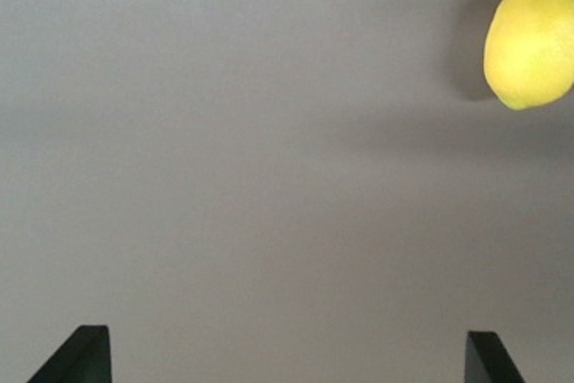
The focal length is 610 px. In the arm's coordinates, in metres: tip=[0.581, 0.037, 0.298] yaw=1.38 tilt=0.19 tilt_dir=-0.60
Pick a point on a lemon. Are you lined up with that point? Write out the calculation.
Lemon: at (537, 33)
Spot straight below the gripper: (343, 109)
Offset right in the picture ≈ 0.124 m
Offset up in the picture ≈ 0.062 m
Picture right, in the arm's axes = (cos(yaw), sin(yaw)) = (cos(1.38), sin(1.38)) = (0.190, 0.982)
Picture up, in the arm's axes = (-sin(yaw), cos(yaw)) = (-0.982, 0.190)
Move = offset right * picture right + offset up * picture up = 0.124 * (0.190, 0.982) + 0.062 * (-0.982, 0.190) = (-0.037, 0.134) m
Goal = tip + move = (0.581, 0.037) + (-0.037, 0.134) = (0.544, 0.171) m
Length of the move = sqrt((-0.037)^2 + 0.134^2) = 0.139 m
Lined up (within 0.02 m)? 0.139 >= 0.02, so no
